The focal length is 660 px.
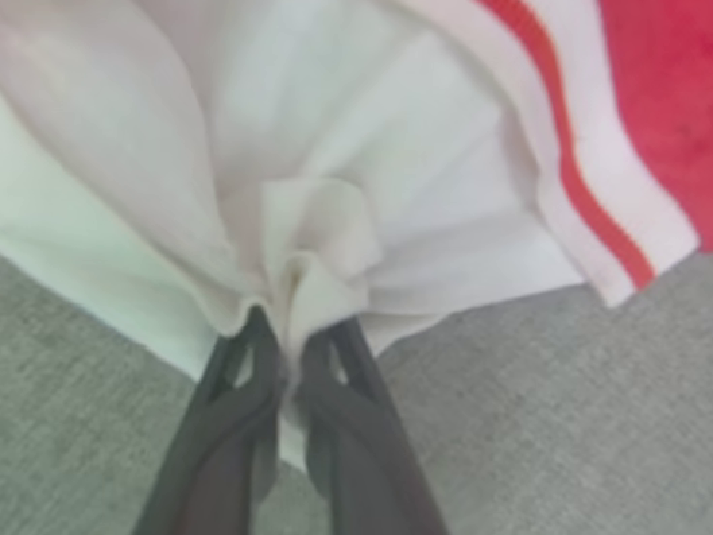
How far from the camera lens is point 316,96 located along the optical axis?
0.092 m

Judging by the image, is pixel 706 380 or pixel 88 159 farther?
pixel 706 380

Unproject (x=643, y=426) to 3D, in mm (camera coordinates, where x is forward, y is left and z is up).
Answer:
(127, -53, -30)

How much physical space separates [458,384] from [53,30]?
0.081m

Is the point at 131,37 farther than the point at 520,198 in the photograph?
No

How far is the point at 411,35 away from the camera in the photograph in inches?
3.59

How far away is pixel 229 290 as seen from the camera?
9.3 cm

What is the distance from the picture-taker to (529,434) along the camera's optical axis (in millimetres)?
120

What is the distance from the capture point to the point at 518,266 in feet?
0.354

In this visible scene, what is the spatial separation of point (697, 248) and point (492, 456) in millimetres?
50

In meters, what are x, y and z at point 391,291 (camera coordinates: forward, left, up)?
(0.103, -0.005, -0.004)

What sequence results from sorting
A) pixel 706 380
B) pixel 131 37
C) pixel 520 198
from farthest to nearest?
1. pixel 706 380
2. pixel 520 198
3. pixel 131 37

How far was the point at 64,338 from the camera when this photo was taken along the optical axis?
0.311 ft

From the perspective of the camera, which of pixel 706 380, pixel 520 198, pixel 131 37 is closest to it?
pixel 131 37

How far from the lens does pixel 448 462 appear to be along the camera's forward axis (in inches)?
4.62

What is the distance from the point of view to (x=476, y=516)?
12.3 cm

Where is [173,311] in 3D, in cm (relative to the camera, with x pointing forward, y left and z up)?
(9.5, 2.7, -0.6)

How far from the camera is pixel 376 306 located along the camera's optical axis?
10.4cm

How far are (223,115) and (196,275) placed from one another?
0.90 inches

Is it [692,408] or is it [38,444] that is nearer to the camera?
[38,444]

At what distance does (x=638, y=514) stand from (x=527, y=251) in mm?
65

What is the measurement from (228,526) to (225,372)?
2.4 centimetres

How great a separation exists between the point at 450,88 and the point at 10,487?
0.293 ft
